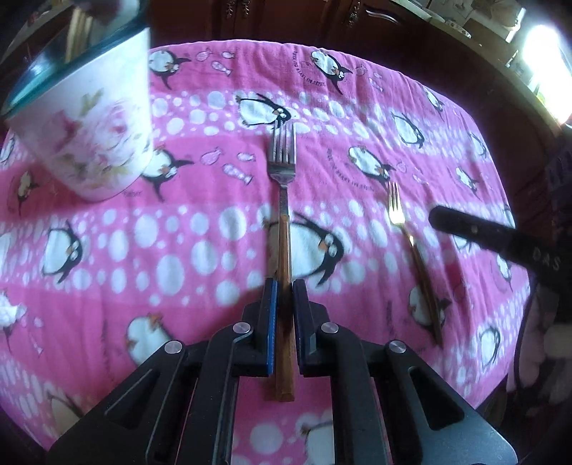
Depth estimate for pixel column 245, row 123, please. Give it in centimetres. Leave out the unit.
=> 18.8
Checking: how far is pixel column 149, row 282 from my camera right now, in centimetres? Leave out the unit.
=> 11.6
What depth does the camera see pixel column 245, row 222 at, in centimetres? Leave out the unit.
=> 14.6
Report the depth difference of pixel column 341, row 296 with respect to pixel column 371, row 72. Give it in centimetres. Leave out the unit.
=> -8.0
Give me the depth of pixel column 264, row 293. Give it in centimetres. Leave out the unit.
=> 10.5
